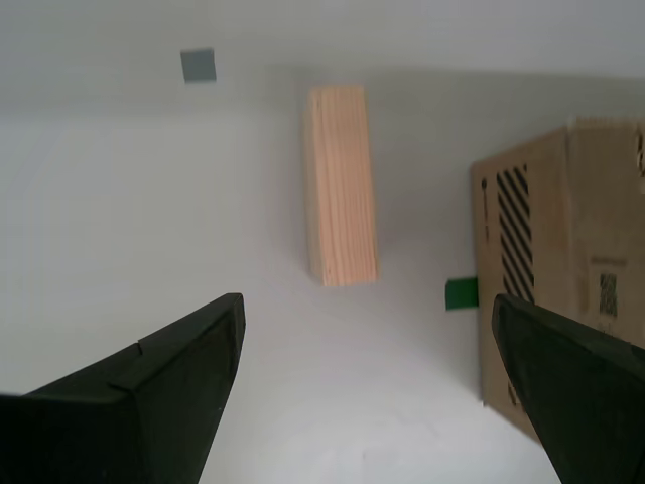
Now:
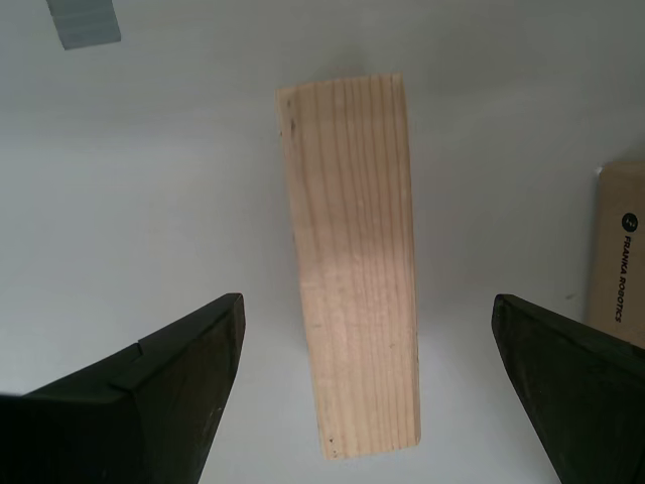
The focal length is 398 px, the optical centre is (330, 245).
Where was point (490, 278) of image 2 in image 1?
[416, 225]
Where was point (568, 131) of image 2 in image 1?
[450, 142]
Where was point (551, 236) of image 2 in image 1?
[449, 200]
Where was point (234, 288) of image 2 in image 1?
[262, 223]
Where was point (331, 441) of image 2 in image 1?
[328, 271]
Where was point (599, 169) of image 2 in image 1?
[469, 165]
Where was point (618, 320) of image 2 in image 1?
[488, 241]
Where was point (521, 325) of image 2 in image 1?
on the gripper
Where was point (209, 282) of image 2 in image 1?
[247, 218]
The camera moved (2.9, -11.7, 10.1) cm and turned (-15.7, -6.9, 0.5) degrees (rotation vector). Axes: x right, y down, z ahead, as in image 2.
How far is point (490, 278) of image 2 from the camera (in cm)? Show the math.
Match in image 1: (416, 225)
Lens distortion: small
Corrected for the turn = (416, 225) rotated by (15.7, 6.9, -0.5) degrees = (474, 107)
Shift in y = 107 - 278 = -171 px
Pixels from centre = 107 - 245 = -138 px
Depth = (focal length · move down - pixels from centre · move ahead) / shift = (398 · (-11.7) - (-138) · 10.1) / (-171) = (-4656.6 - (-1393.8)) / (-171) = -3262.8 / (-171) = 19.1 cm
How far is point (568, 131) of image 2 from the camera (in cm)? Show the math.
Match in image 1: (450, 142)
Lens distortion: small
Corrected for the turn = (450, 142) rotated by (15.7, 6.9, -0.5) degrees = (522, 3)
Shift in y = 3 - 131 = -128 px
Pixels from centre = 3 - 245 = -242 px
Depth = (focal length · move down - pixels from centre · move ahead) / shift = (398 · (-11.7) - (-242) · 10.1) / (-128) = (-4656.6 - (-2444.2)) / (-128) = -2212.4 / (-128) = 17.3 cm
